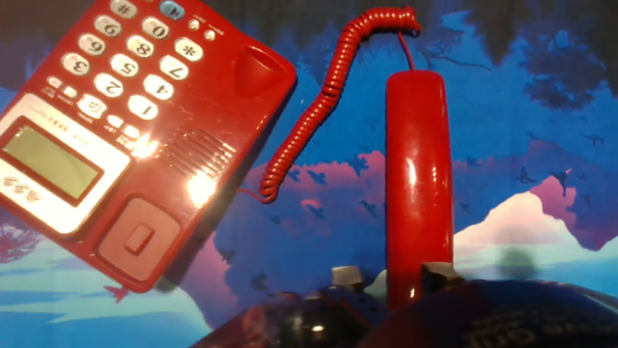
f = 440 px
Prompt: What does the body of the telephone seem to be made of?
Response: Shiny hard plastic

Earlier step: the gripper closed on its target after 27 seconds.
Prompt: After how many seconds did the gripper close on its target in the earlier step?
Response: It closed on its target after 27 seconds.

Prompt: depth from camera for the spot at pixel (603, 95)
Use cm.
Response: Maybe 35.6 cm.

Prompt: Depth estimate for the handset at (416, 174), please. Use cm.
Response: The depth is 32.1 cm.

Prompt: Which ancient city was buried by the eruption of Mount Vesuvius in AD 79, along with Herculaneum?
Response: Pompeii

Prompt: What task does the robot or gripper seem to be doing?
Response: Handling the phone's handset

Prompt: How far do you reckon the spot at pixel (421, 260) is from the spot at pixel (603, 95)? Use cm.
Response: It's about 20.5 cm.

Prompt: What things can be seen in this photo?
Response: A red telephone base with a keypad and small screen, its handset and coiled cord, a colourful printed surface, and part of a dark gripper.

